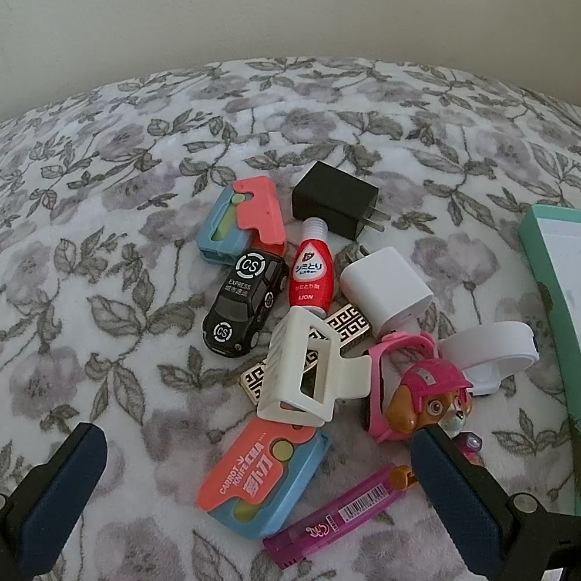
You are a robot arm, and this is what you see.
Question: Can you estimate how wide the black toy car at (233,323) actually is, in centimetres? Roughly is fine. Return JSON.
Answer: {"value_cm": 3}

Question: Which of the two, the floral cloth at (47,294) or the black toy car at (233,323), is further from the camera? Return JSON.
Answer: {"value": "floral cloth"}

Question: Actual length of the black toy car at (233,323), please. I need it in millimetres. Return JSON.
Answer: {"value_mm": 66}

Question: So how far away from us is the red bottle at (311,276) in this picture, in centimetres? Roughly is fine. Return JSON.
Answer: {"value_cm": 21}

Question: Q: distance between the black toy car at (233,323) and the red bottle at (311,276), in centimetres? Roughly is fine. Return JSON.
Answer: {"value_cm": 5}

